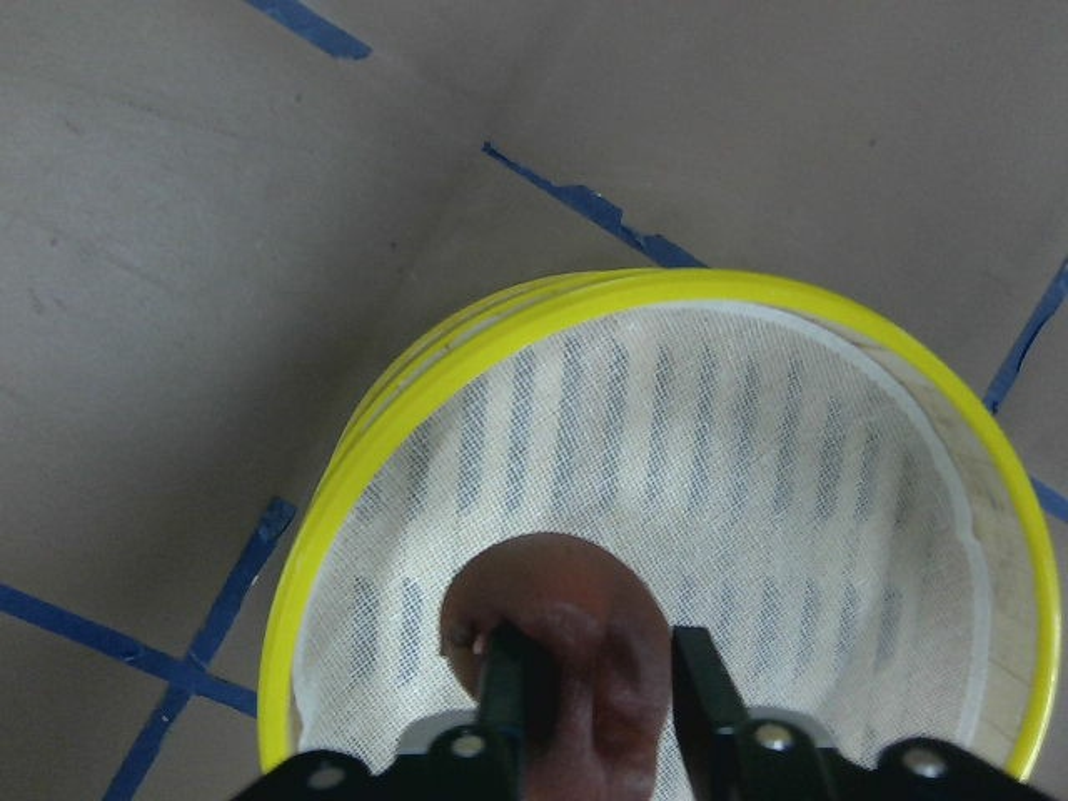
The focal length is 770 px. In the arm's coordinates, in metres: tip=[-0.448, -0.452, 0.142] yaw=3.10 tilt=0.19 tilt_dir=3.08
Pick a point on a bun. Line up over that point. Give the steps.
Bun: pixel (551, 603)
Where the gripper would land: (598, 681)
Offset right in the picture ≈ -0.010 m
Offset up in the picture ≈ 0.018 m
Picture right, in the arm's axes = (cos(yaw), sin(yaw)) = (cos(3.10), sin(3.10)) = (-0.999, 0.042)
Picture up, in the arm's axes = (-sin(yaw), cos(yaw)) = (-0.042, -0.999)
Move = offset right · picture right + offset up · picture up = -0.010 · (-0.999, 0.042) + 0.018 · (-0.042, -0.999) = (0.009, -0.018) m
Goal = tip + move = (-0.448, -0.452) + (0.009, -0.018) = (-0.439, -0.470) m
Distance to move = √(0.009² + (-0.018)²) = 0.02012 m
Already lined up (within 0.02 m)? 0.02012 ≥ 0.02, so no
